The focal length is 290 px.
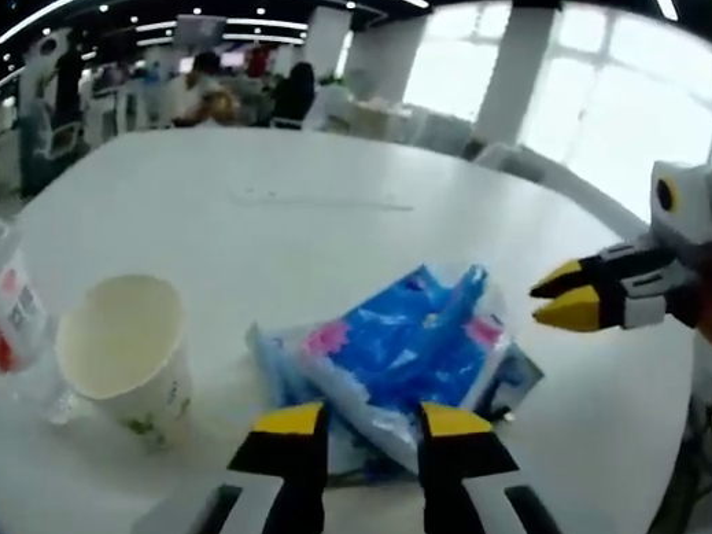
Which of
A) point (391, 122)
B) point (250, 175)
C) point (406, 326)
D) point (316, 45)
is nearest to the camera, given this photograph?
point (406, 326)

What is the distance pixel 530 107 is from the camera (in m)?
2.080

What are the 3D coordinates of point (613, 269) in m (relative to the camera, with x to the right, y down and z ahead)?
(0.200, -0.001, 0.160)

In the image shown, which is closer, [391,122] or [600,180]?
[600,180]

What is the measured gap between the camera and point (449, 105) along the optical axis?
3.134 meters

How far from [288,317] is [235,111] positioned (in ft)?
7.992

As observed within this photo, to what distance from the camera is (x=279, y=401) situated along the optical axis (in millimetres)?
148

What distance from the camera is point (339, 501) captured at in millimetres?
121

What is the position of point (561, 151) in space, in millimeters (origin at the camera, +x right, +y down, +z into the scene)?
(1772, -1041, 1929)

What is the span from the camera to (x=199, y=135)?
27.22 inches

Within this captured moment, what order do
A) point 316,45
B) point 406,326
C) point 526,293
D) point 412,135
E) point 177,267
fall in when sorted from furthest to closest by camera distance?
point 316,45
point 412,135
point 526,293
point 177,267
point 406,326

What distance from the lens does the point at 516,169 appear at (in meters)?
2.349

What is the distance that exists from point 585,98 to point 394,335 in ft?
9.177

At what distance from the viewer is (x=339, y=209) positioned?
16.62 inches

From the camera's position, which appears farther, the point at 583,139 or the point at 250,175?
the point at 583,139

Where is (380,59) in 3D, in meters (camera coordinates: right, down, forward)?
(0.399, -3.819, 4.354)

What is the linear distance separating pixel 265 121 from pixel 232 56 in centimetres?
334.9

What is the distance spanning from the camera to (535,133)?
2147mm

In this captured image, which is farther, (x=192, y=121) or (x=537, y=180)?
(x=537, y=180)

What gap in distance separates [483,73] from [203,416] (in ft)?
12.052

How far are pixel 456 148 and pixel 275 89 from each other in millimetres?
1734

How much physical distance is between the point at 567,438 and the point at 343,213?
386 millimetres

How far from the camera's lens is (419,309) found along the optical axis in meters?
0.200
